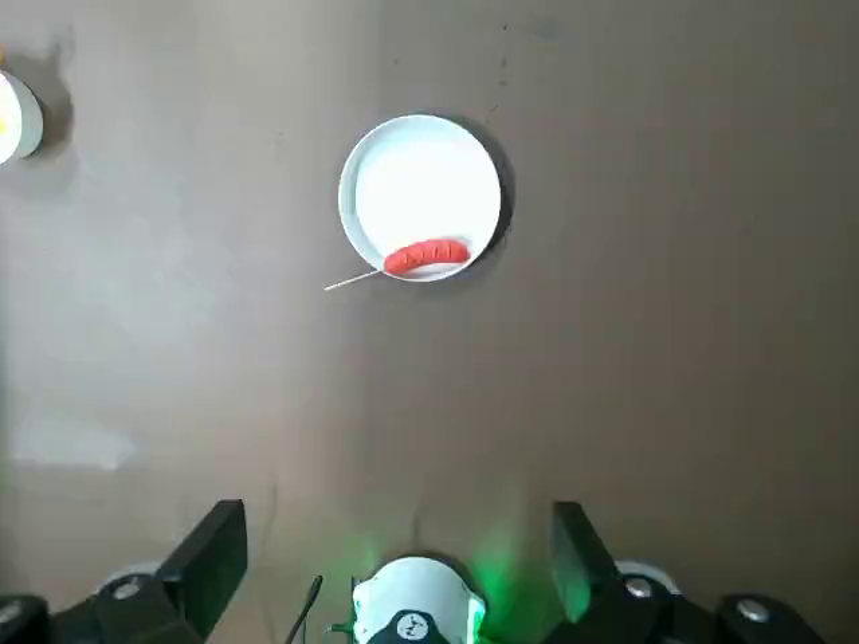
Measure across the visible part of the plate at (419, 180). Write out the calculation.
Real span ≈ 18.6 cm
Edges: (419, 114), (419, 281)
Span in the image = 281 − 114 = 167 px
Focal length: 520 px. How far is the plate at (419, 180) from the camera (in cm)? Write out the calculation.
Depth = focal length × real span ÷ span in the image = 520 × 18.6 ÷ 167 = 57.9 cm
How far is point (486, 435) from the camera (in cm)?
67.4
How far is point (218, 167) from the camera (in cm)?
61.6
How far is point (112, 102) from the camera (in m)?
0.61
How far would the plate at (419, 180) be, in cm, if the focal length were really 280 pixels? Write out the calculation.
Depth = focal length × real span ÷ span in the image = 280 × 18.6 ÷ 167 = 31.2 cm
